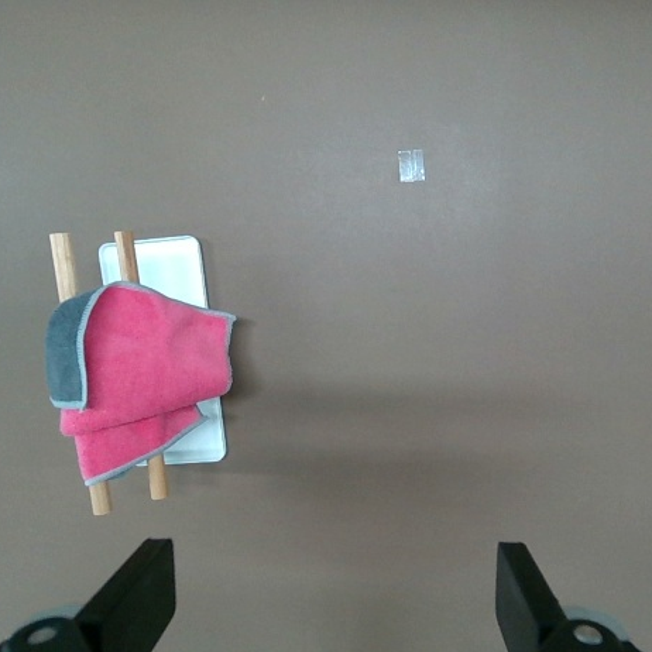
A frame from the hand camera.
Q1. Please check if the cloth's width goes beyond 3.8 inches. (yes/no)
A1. Yes.

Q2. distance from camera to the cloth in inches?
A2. 17.9 inches.

